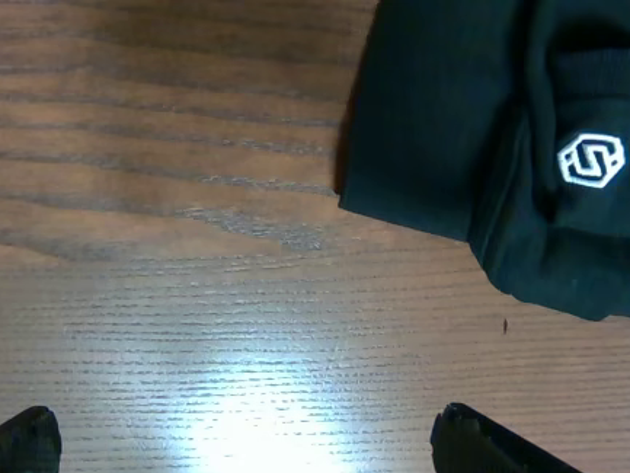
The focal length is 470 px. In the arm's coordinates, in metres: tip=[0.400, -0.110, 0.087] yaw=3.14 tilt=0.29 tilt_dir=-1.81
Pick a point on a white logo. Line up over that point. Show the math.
White logo: pixel (591, 157)
Where the gripper would land: (228, 305)
Gap right in the image ≈ 0.114 m
Gap up in the image ≈ 0.058 m
Image right, in the arm's axes = (cos(yaw), sin(yaw)) = (cos(3.14), sin(3.14)) = (-1.000, 0.002)
Image up, in the arm's axes = (-sin(yaw), cos(yaw)) = (-0.002, -1.000)
Move = gap right · image right + gap up · image up = 0.114 · (-1.000, 0.002) + 0.058 · (-0.002, -1.000) = (-0.114, -0.058) m
Target = tip + move = (0.400, -0.110) + (-0.114, -0.058) = (0.286, -0.168) m
Distance to move = √((-0.114)² + (-0.058)²) = 0.128 m
Lined up already (within 0.02 m)? 0.128 ≥ 0.02, so no
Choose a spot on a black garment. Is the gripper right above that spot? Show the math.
Black garment: pixel (504, 77)
Where the gripper would land: (228, 305)
Gap right in the image ≈ 0.101 m
Gap up in the image ≈ 0.088 m
Image right, in the arm's axes = (cos(yaw), sin(yaw)) = (cos(3.14), sin(3.14)) = (-1.000, 0.002)
Image up, in the arm's axes = (-sin(yaw), cos(yaw)) = (-0.002, -1.000)
Move = gap right · image right + gap up · image up = 0.101 · (-1.000, 0.002) + 0.088 · (-0.002, -1.000) = (-0.101, -0.088) m
Target = tip + move = (0.400, -0.110) + (-0.101, -0.088) = (0.299, -0.198) m
Distance to move = √((-0.101)² + (-0.088)²) = 0.134 m
Lined up (within 0.02 m)? 0.134 ≥ 0.02, so no
